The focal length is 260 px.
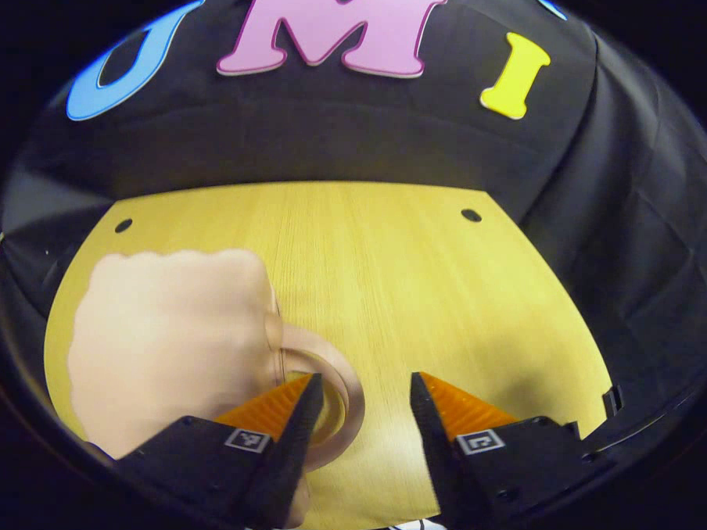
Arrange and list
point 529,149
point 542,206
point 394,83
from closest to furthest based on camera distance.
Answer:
point 394,83 < point 529,149 < point 542,206

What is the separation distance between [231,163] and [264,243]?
0.230m

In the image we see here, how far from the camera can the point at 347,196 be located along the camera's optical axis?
0.543 metres

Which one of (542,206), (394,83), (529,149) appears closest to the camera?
(394,83)

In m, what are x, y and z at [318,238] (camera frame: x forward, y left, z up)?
(0.448, 0.063, 0.054)

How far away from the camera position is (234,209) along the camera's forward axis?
1.591 ft

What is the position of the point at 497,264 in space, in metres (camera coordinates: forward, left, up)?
(0.450, -0.294, 0.001)

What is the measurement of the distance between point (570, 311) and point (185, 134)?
0.897 m

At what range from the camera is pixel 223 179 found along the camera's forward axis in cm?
49.1

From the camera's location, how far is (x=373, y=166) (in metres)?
0.516

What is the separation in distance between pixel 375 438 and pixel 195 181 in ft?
2.135

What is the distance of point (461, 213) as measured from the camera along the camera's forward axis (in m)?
0.554

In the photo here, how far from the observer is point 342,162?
50.2cm

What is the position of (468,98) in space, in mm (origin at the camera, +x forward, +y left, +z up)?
(353, -221, 380)

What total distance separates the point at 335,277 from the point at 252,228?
0.205 meters

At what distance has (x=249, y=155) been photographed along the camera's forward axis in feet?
1.446

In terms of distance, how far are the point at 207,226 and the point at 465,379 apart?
551 mm

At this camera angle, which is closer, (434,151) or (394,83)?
(394,83)

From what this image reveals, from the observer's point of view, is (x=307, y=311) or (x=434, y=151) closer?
(x=307, y=311)

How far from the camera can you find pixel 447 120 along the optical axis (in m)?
0.407

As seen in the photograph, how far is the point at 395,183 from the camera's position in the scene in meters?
0.575

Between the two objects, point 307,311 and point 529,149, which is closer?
point 307,311

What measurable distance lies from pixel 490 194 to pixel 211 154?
718 millimetres
